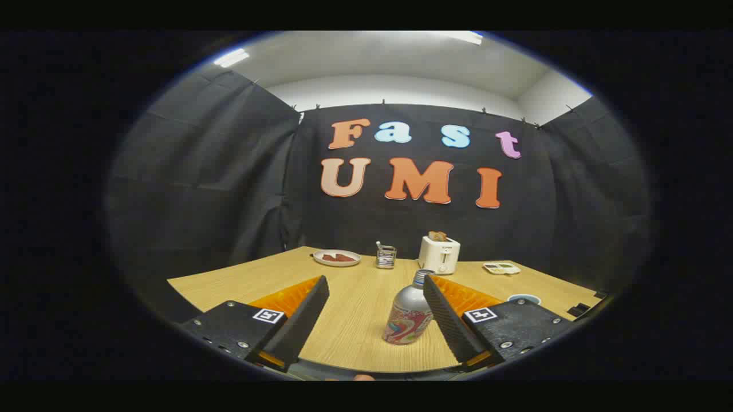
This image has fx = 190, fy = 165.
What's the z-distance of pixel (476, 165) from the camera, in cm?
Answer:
80.6
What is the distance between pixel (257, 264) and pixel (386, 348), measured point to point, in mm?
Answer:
584
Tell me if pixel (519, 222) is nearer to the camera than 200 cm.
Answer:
Yes
